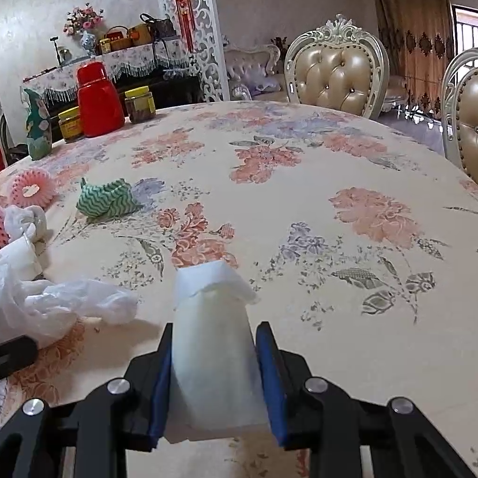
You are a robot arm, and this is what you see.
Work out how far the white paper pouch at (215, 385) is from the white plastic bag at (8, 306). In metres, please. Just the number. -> 0.14
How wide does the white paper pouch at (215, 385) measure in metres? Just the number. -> 0.03
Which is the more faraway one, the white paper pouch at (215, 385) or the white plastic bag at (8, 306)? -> white plastic bag
